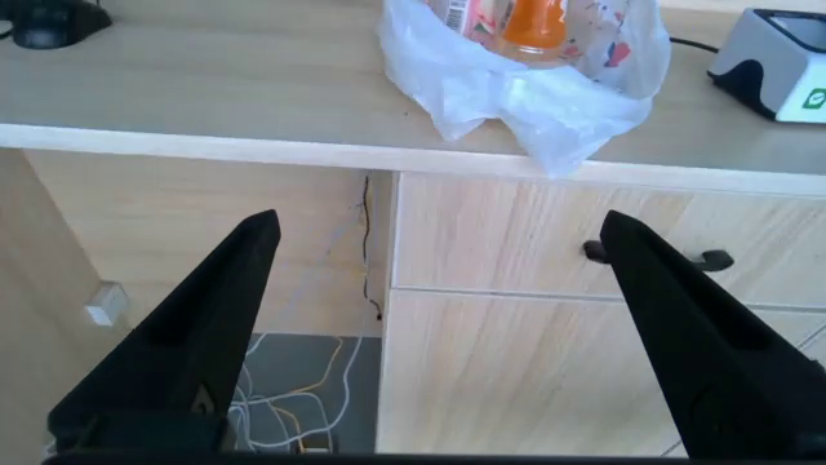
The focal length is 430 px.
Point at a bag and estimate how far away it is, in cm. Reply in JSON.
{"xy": [542, 89], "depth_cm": 28.5}
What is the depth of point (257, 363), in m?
1.191
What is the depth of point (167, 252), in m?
1.034
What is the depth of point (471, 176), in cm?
33.2
